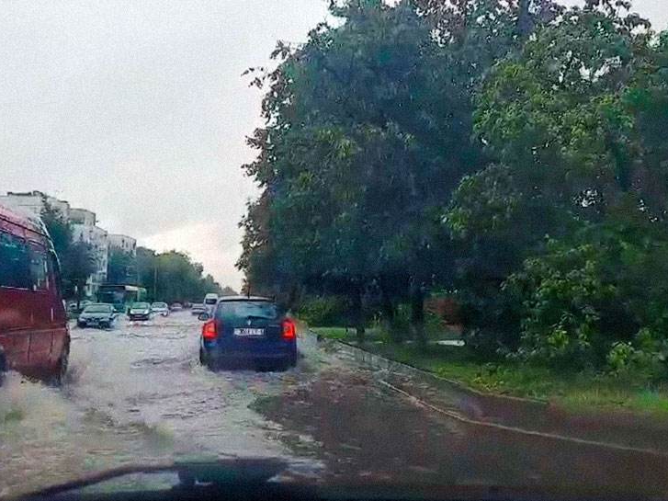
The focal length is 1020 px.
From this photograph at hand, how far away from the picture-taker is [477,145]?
19810mm

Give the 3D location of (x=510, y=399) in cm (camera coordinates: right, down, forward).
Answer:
(226, 191, 1316)

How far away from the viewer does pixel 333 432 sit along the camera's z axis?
10850 mm

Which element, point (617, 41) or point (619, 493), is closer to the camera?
point (619, 493)

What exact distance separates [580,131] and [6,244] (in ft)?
25.1

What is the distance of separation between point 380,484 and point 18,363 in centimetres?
828

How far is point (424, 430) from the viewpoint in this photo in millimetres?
11181

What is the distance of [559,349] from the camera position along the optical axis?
13.8 meters

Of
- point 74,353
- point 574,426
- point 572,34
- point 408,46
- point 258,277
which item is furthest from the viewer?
point 258,277

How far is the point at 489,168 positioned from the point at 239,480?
11915 millimetres

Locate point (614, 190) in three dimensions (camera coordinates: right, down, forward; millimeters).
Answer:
(4162, -888, 15308)

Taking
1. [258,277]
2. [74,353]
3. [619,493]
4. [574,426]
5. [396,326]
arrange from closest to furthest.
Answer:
[619,493] < [574,426] < [74,353] < [396,326] < [258,277]

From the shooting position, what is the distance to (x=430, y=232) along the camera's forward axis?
1936 cm

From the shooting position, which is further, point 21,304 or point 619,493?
point 21,304

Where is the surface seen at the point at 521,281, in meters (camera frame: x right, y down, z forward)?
(2.83, 0.47, 15.51)

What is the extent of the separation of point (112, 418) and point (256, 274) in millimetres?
30939

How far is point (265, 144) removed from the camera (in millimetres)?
27218

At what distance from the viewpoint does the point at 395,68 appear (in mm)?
20304

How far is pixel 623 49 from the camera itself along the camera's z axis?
622 inches

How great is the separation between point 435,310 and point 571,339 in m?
15.1

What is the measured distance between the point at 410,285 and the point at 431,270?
2.84 meters

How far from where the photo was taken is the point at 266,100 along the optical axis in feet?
74.4

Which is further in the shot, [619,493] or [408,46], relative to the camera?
[408,46]
